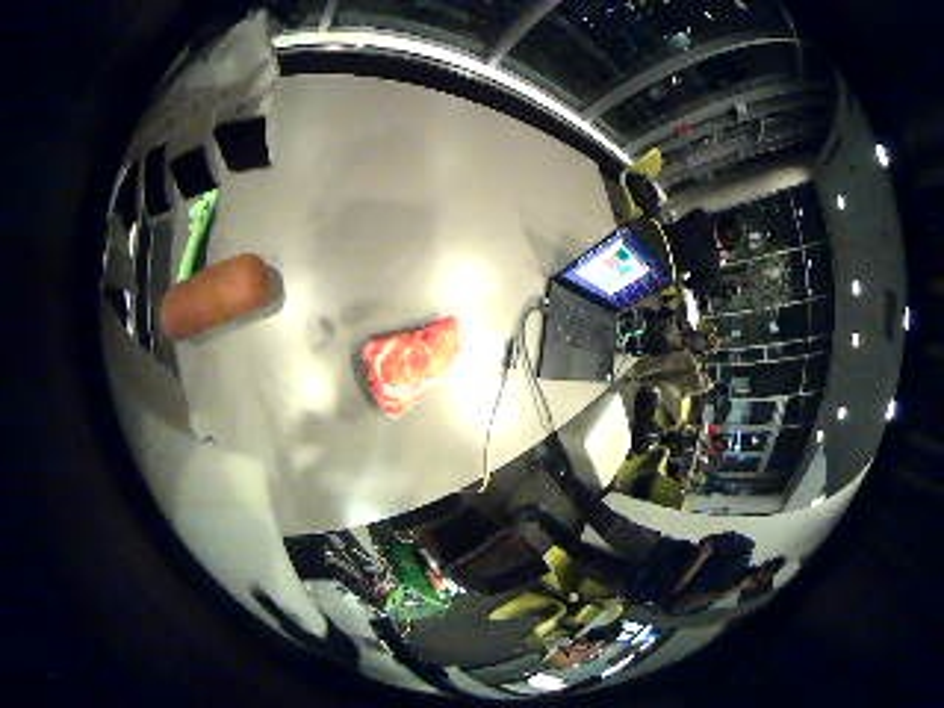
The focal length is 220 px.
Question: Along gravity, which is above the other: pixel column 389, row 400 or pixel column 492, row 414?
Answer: pixel column 389, row 400

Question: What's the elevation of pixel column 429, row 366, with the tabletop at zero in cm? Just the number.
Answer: 6.4

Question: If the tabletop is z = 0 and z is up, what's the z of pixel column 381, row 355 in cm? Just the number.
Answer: 5.2

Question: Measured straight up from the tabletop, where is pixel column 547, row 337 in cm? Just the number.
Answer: 1.7

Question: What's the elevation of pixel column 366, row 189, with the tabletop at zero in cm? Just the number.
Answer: 0.0

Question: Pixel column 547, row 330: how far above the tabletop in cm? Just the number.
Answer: 1.6

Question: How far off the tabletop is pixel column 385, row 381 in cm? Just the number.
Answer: 5.5

